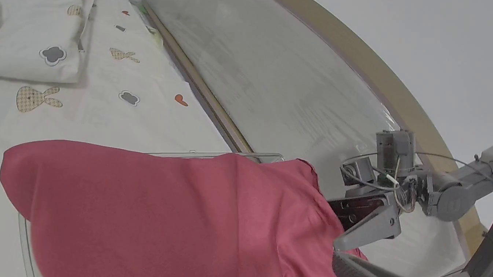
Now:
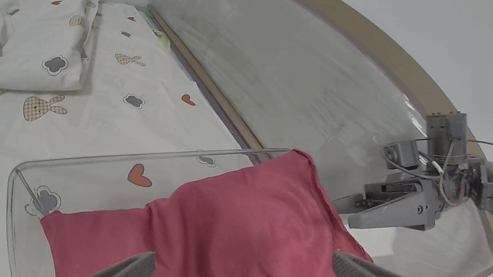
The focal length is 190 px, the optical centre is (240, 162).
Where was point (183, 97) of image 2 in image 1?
[176, 97]
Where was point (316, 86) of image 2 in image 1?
[306, 95]
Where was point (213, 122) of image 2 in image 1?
[204, 123]
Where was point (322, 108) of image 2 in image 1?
[310, 116]
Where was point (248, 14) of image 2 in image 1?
[245, 20]
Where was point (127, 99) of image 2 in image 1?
[122, 96]
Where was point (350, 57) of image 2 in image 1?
[339, 71]
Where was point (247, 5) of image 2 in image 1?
[245, 12]
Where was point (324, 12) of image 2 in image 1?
[318, 27]
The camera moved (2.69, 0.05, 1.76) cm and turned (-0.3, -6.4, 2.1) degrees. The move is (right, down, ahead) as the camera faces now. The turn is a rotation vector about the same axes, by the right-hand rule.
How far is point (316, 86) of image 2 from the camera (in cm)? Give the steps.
Same point in image 1: (306, 95)
Lens distortion: too large to triangulate
Depth ≈ 34.5 cm
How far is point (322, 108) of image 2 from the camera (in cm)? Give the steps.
Same point in image 1: (310, 116)
Lens distortion: too large to triangulate
Depth ≈ 34.7 cm
